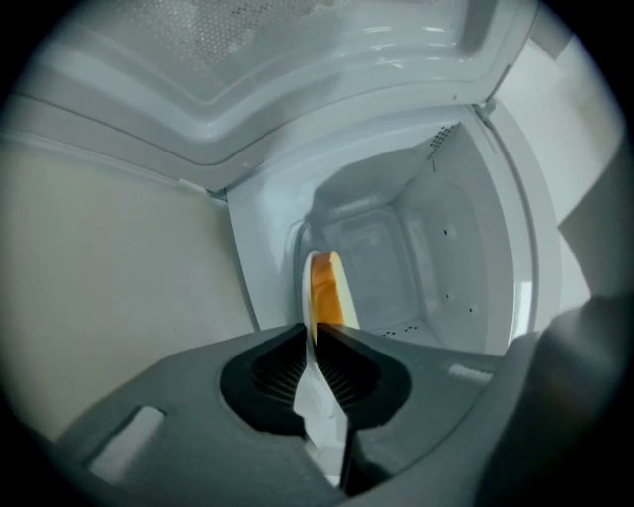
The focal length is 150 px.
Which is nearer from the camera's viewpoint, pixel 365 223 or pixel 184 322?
pixel 184 322

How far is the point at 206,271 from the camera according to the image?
0.354 ft

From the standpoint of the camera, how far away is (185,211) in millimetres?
98

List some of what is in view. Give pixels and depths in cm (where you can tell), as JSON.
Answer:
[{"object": "white plate", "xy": [306, 283]}, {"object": "bread", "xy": [325, 289], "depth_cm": 12.8}]

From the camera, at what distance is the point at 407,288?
13.24 inches

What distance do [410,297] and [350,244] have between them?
208 millimetres

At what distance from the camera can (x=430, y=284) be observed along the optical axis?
0.274 metres

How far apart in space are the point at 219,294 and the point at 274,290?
0.050 metres

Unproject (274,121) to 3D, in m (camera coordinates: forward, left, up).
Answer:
(0.068, 0.024, 0.075)

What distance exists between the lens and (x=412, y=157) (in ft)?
0.435

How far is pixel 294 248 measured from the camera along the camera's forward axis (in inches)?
6.27

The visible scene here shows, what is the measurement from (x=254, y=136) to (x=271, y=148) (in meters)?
0.016

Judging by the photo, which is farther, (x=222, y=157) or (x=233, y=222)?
(x=233, y=222)

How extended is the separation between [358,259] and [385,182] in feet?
0.634

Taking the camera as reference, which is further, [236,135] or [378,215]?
[378,215]

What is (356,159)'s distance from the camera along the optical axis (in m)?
0.118

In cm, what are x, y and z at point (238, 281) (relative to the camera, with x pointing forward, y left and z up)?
(13.5, 7.6, -2.9)

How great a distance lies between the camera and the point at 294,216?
180 mm
